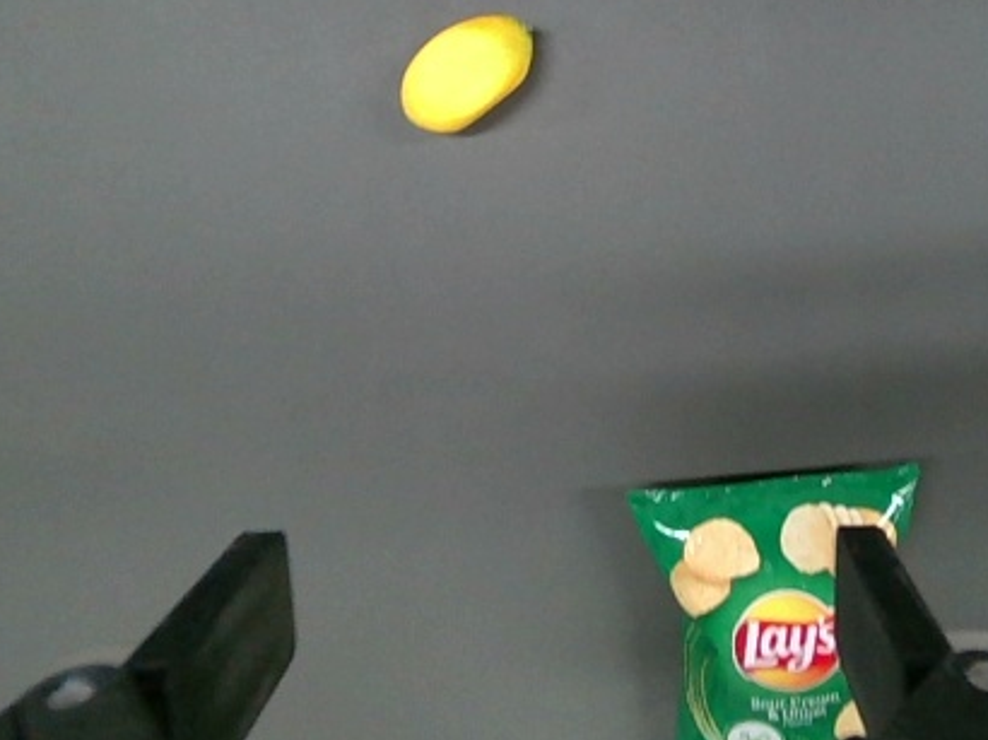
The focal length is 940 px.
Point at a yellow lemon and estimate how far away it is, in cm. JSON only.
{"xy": [466, 73], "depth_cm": 51.7}
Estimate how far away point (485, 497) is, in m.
0.604
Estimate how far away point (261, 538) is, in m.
0.140
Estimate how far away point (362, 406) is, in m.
0.594
